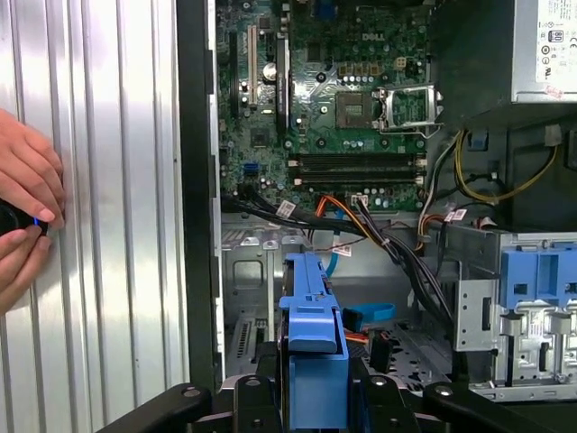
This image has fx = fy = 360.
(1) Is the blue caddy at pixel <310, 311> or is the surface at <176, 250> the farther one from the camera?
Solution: the surface at <176, 250>
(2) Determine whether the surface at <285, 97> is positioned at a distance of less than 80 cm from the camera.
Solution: yep
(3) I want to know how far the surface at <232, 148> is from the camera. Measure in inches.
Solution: 16.2 in
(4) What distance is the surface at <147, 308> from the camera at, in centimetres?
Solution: 44.3 cm
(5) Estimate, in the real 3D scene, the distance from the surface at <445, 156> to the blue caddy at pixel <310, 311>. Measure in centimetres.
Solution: 34.8 cm
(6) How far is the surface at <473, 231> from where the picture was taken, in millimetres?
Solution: 317 mm
